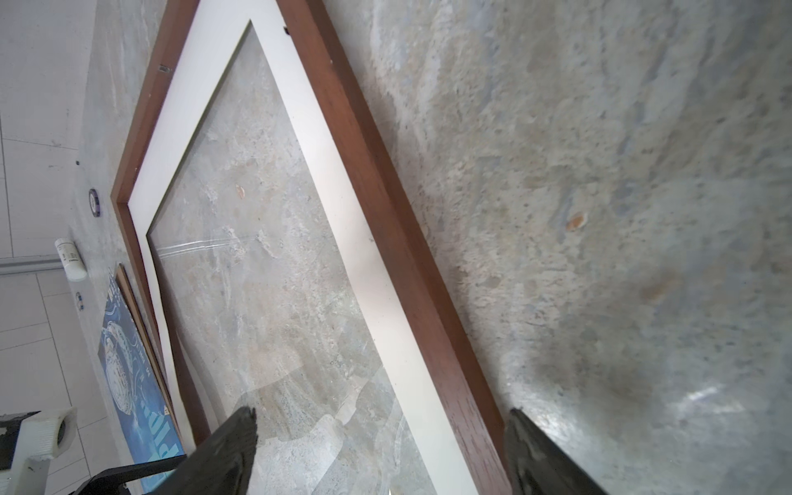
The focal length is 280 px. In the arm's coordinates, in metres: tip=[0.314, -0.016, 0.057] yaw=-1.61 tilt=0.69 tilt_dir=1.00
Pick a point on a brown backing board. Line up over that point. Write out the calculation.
Brown backing board: pixel (446, 351)
Going straight down, the gripper lands at: (424, 380)
Gap right in the image ≈ 0.009 m
Gap up in the image ≈ 0.014 m
Image right, in the arm's axes = (cos(yaw), sin(yaw)) = (cos(-1.61), sin(-1.61)) = (-0.039, -0.999)
Image up, in the arm's axes = (-sin(yaw), cos(yaw)) = (0.999, -0.039)
Move = gap right × image right + gap up × image up = 0.009 × (-0.039, -0.999) + 0.014 × (0.999, -0.039) = (0.014, -0.010) m
Target = tip + move = (0.314, -0.016) + (0.014, -0.010) = (0.328, -0.026) m
Length of the move = √(0.014² + (-0.010)²) = 0.017 m
Lined up before moving (within 0.02 m)? 0.017 < 0.02, so yes
